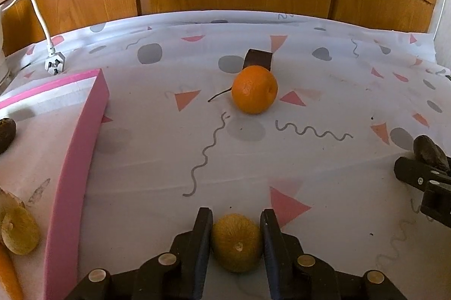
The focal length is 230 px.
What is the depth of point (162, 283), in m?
0.064
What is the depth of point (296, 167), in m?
0.155
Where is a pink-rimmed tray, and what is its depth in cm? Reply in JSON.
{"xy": [44, 166], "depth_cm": 13.1}
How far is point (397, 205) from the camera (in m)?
0.133
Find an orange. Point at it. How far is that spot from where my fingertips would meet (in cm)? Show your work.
Where the fingertips would meet: at (234, 215), depth ≈ 13.1 cm
Orange: at (254, 90), depth ≈ 17.5 cm
Ahead = object depth - fingertip depth = 17.5 - 13.1 = 4.4 cm
Right of the fingertips ≈ 1.6 cm
Down from the fingertips ≈ -8.5 cm
Total distance = √(ahead² + right² + down²) = √(4.4² + 1.6² + (-8.5)²) = 9.7 cm
